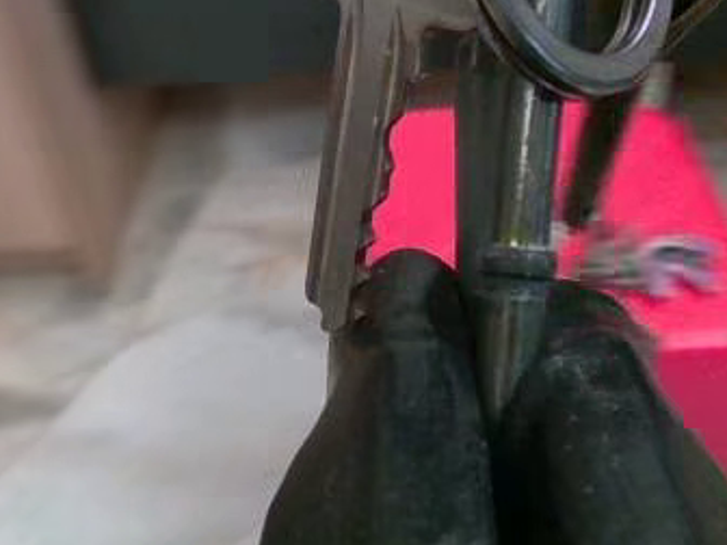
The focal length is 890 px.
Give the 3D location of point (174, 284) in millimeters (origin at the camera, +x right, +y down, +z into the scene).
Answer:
(-253, 15, 1196)

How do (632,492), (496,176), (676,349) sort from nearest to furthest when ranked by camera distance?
(632,492)
(496,176)
(676,349)

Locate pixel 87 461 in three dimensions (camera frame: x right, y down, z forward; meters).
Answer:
(-0.305, 0.210, 0.994)

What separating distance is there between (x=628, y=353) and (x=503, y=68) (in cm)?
2.8

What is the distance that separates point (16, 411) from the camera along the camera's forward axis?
3.443ft

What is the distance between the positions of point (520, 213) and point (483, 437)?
23 millimetres

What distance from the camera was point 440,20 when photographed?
8.4cm

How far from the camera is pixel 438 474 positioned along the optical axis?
0.201 feet

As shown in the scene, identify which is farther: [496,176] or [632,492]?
[496,176]

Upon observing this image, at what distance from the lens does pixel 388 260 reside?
3.63 inches

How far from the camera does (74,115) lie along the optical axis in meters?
1.086

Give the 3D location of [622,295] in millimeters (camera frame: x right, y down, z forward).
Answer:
(161, 14, 535)

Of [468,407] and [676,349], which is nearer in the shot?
[468,407]

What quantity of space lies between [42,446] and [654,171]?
74.3 centimetres

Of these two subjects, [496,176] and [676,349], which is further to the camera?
[676,349]

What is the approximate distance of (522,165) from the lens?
0.263ft

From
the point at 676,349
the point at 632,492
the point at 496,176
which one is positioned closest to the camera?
the point at 632,492

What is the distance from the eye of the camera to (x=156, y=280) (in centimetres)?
120.5

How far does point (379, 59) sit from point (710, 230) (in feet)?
1.757

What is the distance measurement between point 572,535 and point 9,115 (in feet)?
3.319

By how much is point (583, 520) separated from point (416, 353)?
0.065 feet

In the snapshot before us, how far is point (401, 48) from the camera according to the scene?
88mm

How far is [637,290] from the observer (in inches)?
21.05
